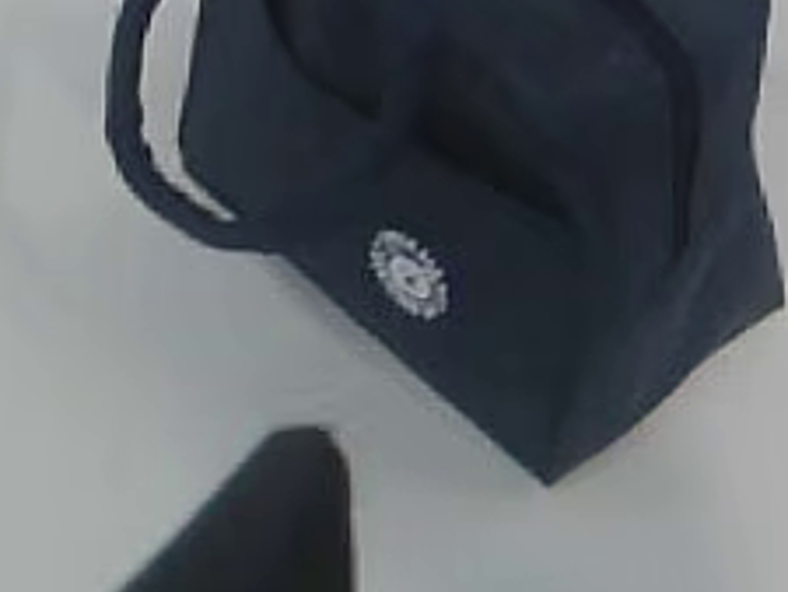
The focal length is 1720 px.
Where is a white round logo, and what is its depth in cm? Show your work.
Location: (408, 274)
Opposite edges: (372, 239), (442, 309)
Span in the image = sqrt((442 - 372)^2 + (309 - 239)^2) = 99 px
Real span ≈ 3.3 cm
Distance from the camera = focal length * real span / span in the image = 1720 * 3.3 / 99 = 57.3 cm
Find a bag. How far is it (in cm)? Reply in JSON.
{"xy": [478, 78], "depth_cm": 48.8}
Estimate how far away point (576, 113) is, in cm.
47.1
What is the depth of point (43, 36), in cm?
73.1
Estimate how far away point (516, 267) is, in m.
0.523
